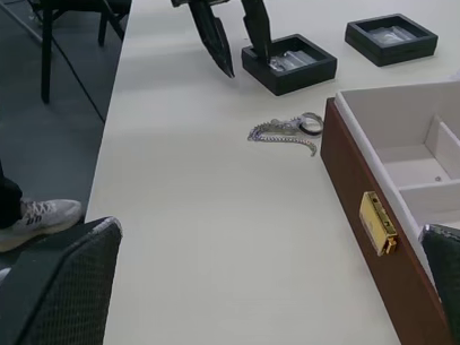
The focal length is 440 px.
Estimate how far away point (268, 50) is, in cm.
41.1
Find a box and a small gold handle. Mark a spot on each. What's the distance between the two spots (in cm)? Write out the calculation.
Box: pixel (358, 32), depth ≈ 45.9 cm
Small gold handle: pixel (379, 226), depth ≈ 22.7 cm
Difference across the image ≈ 19.8 cm
Depth difference = 45.9 − 22.7 = 23.2 cm
Straight-line distance = √(difference across the image² + depth difference²) = √(19.8² + 23.2²) = 30.5 cm
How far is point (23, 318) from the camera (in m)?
0.060
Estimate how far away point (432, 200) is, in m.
0.272
